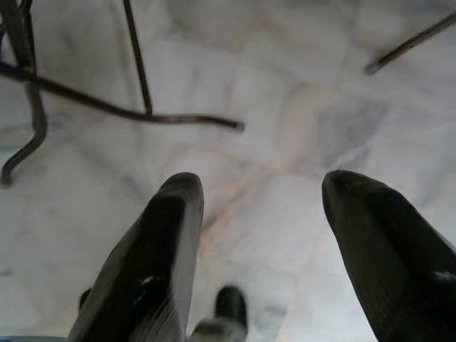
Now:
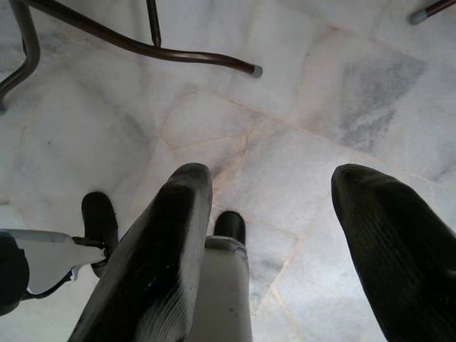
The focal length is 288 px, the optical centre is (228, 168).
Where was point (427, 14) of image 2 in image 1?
[380, 65]
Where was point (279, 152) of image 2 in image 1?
[269, 196]
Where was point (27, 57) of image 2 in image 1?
[36, 133]
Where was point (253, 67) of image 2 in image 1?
[236, 122]
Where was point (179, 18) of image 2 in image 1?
[168, 89]
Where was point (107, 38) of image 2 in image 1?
[106, 110]
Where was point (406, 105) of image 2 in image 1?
[378, 142]
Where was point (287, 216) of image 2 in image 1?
[285, 257]
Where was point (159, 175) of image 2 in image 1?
hidden
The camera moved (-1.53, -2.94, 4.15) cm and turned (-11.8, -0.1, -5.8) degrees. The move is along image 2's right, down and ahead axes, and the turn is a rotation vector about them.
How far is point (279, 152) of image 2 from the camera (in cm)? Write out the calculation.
Same point in image 1: (269, 196)
Lens distortion: small
With the camera's turn undone = (269, 196) rotated by (11.8, 0.1, 5.8) degrees = (269, 141)
Shift in y = 141 - 152 = -11 px
Pixels from centre = 141 - 168 = -27 px
Depth = (focal length * move down - pixels from centre * move ahead) / shift = (288 * (-2.94) - (-27) * 4.15) / (-11) = (-846.72 - (-112.05)) / (-11) = -734.67 / (-11) = 66.8 cm
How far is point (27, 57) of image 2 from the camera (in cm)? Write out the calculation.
Same point in image 1: (36, 133)
Lens distortion: small
With the camera's turn undone = (36, 133) rotated by (11.8, 0.1, 5.8) degrees = (34, 50)
Shift in x = 34 - 27 = 7 px, too small to triangulate
Depth by eye ≈ 53.6 cm
